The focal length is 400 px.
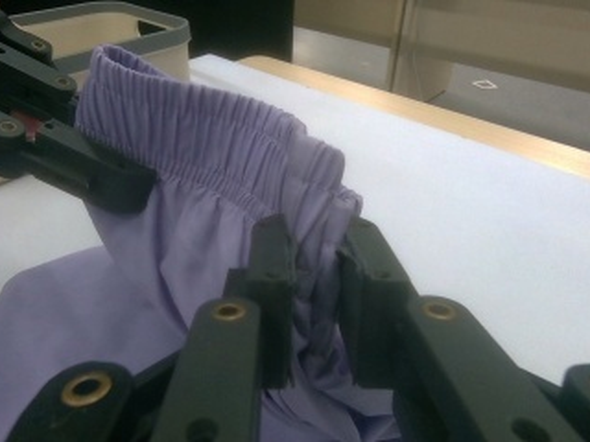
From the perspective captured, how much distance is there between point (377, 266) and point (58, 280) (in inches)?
8.64

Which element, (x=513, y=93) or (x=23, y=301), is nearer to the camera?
(x=23, y=301)

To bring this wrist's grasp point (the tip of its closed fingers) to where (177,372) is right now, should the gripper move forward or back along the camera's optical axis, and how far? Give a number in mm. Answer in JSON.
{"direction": "back", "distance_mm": 59}

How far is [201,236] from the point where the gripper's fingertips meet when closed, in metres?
0.034

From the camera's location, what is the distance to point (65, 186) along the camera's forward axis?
12.5 cm

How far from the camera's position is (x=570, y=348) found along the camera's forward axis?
220 millimetres

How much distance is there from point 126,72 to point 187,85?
0.018 m

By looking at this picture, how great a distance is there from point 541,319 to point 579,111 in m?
2.292

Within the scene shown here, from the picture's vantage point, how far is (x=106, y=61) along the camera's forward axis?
11.4cm

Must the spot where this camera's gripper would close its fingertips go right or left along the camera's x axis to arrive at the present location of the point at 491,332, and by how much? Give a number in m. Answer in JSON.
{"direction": "right", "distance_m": 0.106}

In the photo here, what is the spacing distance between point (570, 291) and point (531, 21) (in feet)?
4.838

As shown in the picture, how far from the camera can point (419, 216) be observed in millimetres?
306

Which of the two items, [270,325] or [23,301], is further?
[23,301]

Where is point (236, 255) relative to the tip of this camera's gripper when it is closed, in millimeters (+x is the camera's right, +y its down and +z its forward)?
(-21, 3, 5)

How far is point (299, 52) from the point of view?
8.976 ft

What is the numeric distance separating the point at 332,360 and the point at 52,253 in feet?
0.805

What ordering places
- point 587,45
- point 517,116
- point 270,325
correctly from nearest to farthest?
point 270,325 → point 587,45 → point 517,116

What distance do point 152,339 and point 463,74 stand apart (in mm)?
2518

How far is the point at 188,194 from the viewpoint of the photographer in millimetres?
127

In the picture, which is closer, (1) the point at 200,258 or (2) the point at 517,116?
(1) the point at 200,258

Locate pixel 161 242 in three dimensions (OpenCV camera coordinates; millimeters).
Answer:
(-46, 7, 135)

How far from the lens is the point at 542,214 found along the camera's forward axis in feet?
1.014

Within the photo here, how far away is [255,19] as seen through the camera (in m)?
1.275

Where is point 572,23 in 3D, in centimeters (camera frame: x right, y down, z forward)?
(88.3, -63.3, 131.4)

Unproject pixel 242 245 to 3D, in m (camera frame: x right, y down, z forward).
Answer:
(-0.016, 0.007, 0.118)

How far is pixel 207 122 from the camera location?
0.383ft

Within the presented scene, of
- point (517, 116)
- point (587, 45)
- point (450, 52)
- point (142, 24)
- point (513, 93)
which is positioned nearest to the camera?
point (142, 24)
